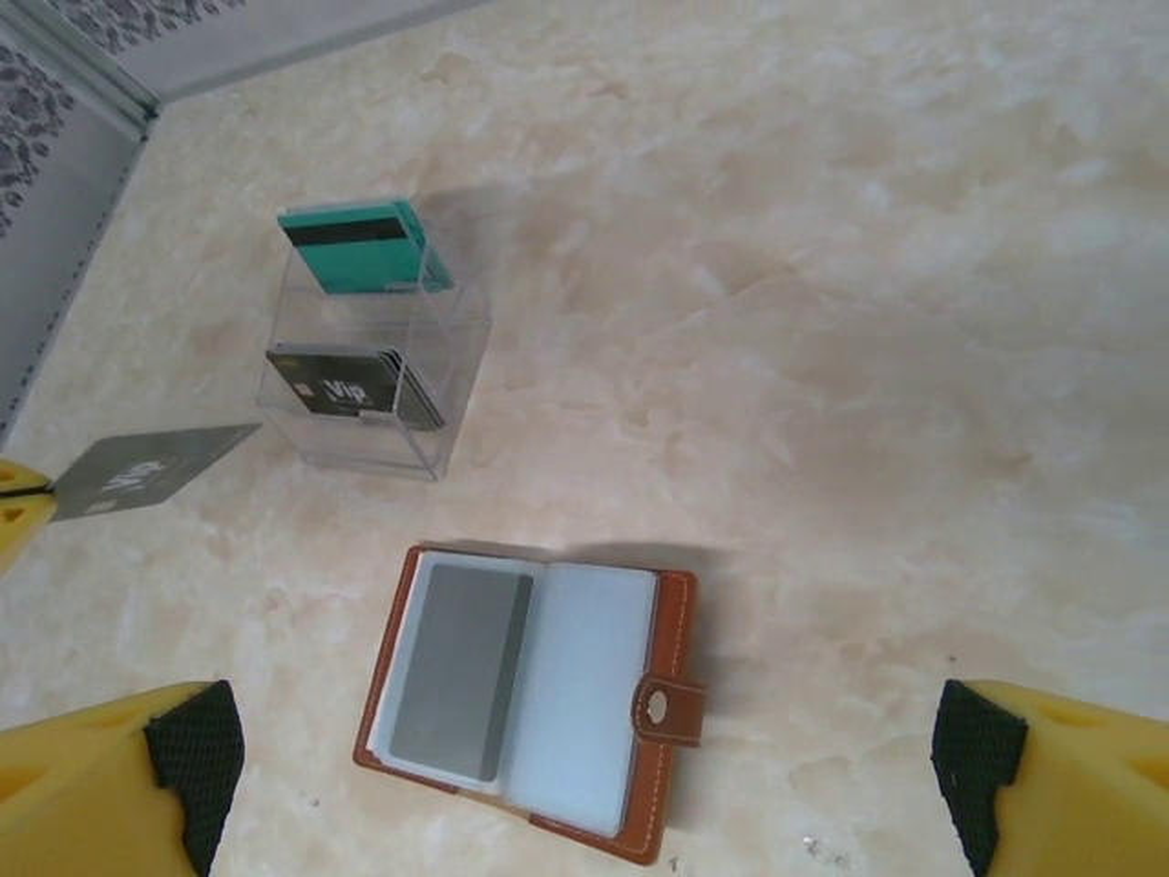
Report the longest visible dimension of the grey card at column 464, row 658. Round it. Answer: 9 cm
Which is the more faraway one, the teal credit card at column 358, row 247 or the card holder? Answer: The teal credit card
